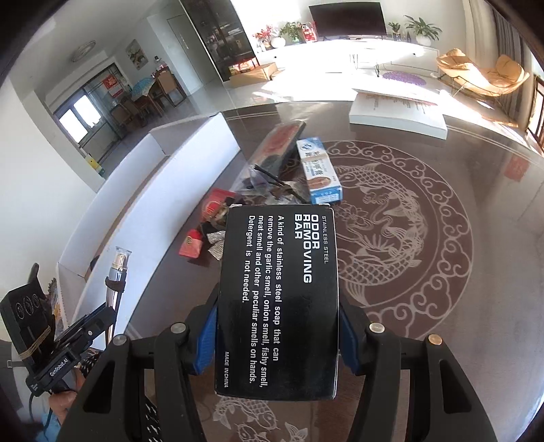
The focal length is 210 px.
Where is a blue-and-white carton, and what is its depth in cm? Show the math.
Location: (320, 170)
Endpoints: (304, 174), (333, 167)
Apparent size = √((333 − 304)² + (174 − 167)²) = 30 px
Physical size ≈ 4.1 cm
Depth = focal length × physical size / apparent size = 210 × 4.1 / 30 = 28.7 cm
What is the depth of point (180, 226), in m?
0.345
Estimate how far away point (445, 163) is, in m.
0.247
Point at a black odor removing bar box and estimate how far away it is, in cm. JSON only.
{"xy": [277, 302], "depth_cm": 9.2}
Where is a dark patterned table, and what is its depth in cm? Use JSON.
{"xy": [425, 272], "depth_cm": 18.7}
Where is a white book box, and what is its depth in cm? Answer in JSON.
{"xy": [398, 115], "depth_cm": 30.2}
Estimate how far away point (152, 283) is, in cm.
30.1
